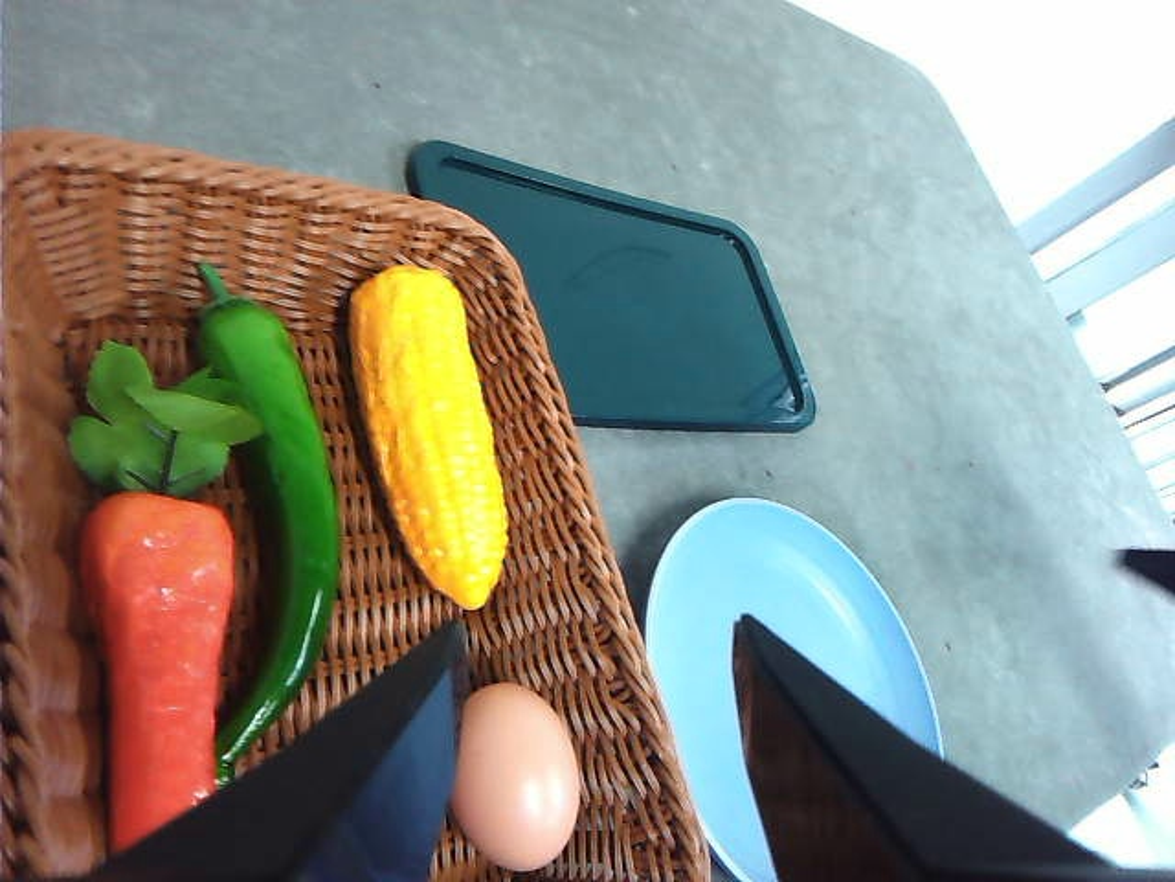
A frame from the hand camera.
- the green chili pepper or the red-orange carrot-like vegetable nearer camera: The red-orange carrot-like vegetable.
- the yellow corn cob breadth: 1.8 in.
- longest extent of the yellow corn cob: 5.4 in.
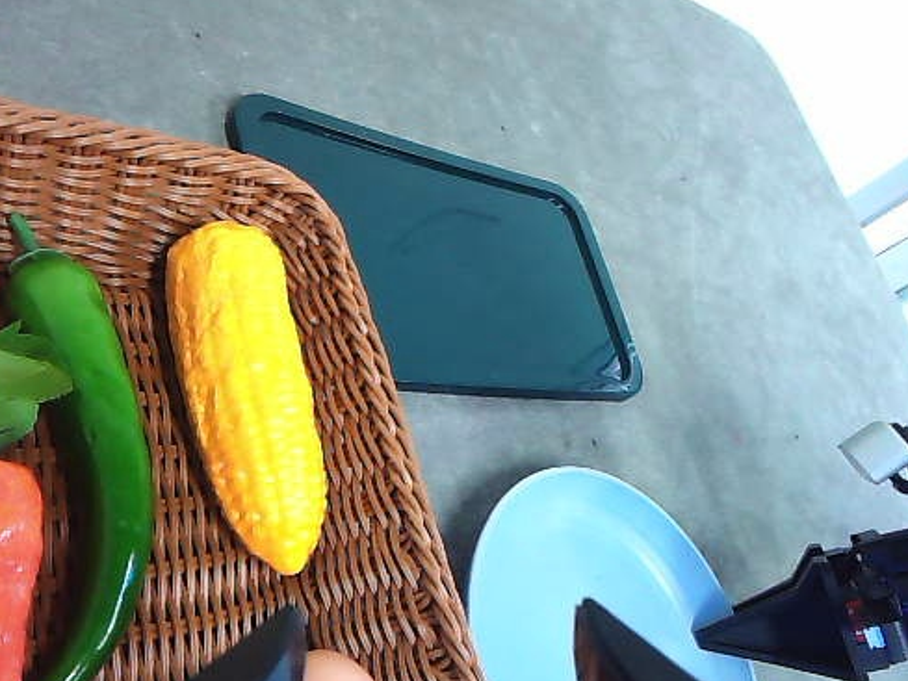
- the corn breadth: 1.8 in.
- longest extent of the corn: 5.4 in.
